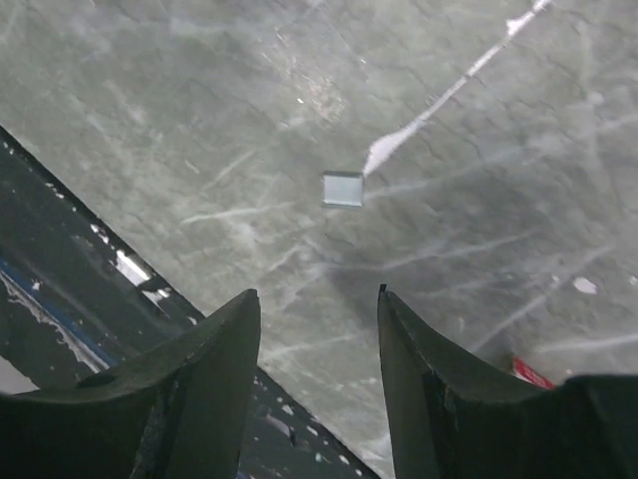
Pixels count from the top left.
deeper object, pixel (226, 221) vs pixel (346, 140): Pixel (226, 221)
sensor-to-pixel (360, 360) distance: 19.6 centimetres
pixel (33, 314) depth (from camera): 23.6 centimetres
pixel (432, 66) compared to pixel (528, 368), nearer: Pixel (432, 66)
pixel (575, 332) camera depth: 16.4 centimetres
